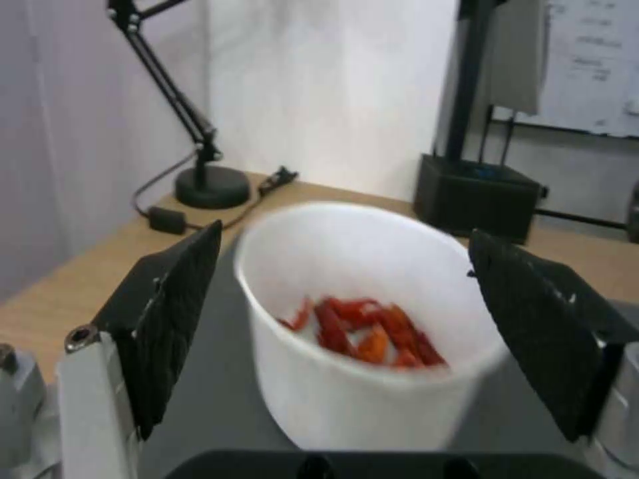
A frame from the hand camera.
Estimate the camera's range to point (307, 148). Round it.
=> 31 in, roughly.
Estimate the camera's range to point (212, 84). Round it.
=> 32 in, roughly.
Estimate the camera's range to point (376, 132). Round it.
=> 30 in, roughly.
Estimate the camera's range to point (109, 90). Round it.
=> 32 in, roughly.
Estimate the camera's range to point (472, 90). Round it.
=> 32 in, roughly.
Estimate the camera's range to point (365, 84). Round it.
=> 29 in, roughly.
